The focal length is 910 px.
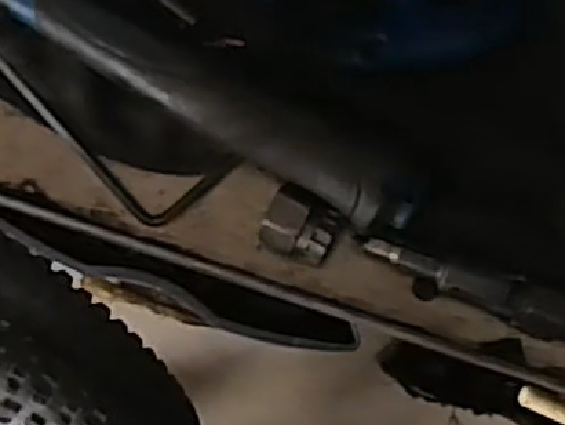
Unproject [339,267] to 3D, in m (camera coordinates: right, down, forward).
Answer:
(0.024, 0.023, 0.391)

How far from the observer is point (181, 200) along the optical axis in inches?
15.59

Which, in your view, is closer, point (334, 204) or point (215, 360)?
point (334, 204)

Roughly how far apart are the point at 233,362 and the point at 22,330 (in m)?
0.56

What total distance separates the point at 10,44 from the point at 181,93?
0.09 meters

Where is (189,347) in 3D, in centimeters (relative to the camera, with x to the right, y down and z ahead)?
(-12.3, 17.7, 119.2)

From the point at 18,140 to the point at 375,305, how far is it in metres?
0.18

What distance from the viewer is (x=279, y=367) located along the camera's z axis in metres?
1.20

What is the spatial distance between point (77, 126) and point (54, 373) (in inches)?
12.78

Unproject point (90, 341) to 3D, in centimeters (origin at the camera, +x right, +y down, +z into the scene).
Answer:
(-15.1, 10.1, 70.7)

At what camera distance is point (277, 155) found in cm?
36.8

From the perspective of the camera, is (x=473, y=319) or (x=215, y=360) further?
(x=215, y=360)

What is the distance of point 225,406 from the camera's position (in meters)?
1.20

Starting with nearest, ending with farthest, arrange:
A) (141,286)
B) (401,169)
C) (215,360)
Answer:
(401,169), (141,286), (215,360)

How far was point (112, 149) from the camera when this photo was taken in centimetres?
40.3

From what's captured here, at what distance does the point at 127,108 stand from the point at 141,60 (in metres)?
0.04

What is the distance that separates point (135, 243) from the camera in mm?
402

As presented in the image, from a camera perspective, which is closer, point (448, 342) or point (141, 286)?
point (448, 342)

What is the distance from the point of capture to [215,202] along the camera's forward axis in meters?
0.40

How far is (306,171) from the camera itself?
0.37m

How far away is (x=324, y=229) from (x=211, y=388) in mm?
870

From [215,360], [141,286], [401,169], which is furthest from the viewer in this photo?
[215,360]

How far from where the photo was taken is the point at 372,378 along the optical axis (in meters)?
1.20
